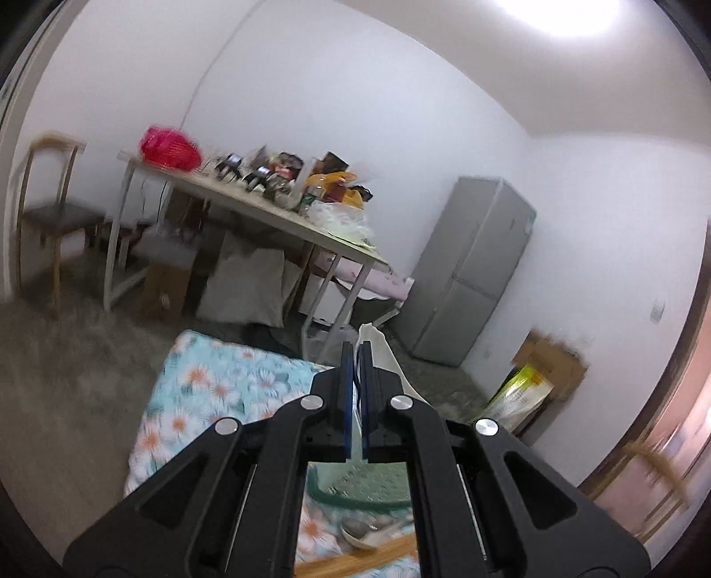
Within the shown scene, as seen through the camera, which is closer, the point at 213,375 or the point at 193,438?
the point at 193,438

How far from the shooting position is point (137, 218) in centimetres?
141.2

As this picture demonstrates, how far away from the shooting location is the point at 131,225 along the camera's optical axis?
1.375m

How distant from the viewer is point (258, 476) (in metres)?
0.047

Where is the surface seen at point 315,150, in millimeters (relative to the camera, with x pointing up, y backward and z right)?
(1088, -2036, -339)

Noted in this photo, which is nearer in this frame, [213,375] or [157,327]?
[213,375]

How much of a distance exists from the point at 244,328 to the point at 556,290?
90.45 inches

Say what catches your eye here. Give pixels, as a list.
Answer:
- white spoon (378, 351)

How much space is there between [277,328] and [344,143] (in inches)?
61.40

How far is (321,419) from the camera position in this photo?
0.074 m

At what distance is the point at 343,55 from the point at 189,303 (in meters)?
2.321

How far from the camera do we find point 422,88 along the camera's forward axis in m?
2.045

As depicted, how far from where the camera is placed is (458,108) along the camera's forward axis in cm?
218.1

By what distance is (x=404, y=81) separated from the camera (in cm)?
199.1

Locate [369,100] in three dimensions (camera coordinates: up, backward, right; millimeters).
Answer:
(1584, -1995, 111)

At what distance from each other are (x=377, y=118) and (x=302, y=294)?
161.7 cm

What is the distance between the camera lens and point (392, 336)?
95.83 inches

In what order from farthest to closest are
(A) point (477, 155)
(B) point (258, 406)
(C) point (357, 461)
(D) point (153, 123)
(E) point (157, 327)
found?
(A) point (477, 155), (D) point (153, 123), (E) point (157, 327), (B) point (258, 406), (C) point (357, 461)
